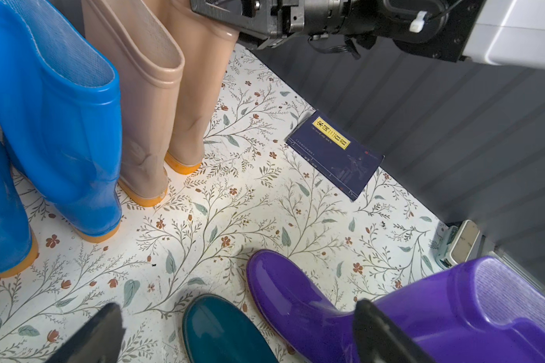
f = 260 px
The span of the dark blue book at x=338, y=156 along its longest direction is 18.5 centimetres.
